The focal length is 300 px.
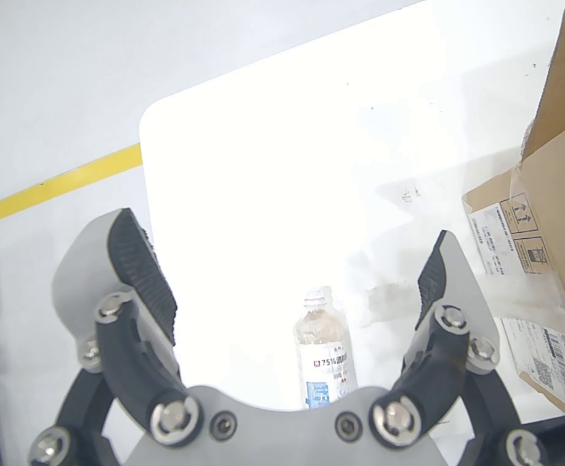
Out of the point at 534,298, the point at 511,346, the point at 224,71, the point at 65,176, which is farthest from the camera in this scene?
the point at 65,176

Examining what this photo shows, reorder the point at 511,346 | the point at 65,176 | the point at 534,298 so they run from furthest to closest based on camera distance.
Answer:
the point at 65,176, the point at 511,346, the point at 534,298

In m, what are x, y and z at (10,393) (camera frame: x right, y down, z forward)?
(-1.268, 0.753, 1.326)

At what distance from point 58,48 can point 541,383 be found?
2088 mm

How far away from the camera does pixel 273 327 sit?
0.43m

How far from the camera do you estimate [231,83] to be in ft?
1.56

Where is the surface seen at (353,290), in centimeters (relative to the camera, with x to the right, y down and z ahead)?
(9.9, 8.0, 40.9)

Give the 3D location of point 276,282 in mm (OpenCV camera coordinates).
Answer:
(-9, 72, 438)

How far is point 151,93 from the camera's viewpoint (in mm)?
1233

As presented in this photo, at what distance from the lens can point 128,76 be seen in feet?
4.17

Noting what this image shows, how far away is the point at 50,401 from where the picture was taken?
49.71 inches

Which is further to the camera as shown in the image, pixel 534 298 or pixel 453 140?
pixel 453 140

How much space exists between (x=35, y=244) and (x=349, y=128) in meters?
1.57

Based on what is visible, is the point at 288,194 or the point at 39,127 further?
the point at 39,127

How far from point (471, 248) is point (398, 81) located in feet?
0.83

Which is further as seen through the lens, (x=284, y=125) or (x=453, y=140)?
(x=284, y=125)

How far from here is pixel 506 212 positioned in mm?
267

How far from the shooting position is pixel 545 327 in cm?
25.1

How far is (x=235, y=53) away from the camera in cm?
114.8

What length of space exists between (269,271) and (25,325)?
1.51 m

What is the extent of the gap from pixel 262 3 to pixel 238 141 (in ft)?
3.39

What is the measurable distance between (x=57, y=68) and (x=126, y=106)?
52.0 centimetres

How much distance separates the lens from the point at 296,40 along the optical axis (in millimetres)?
1088
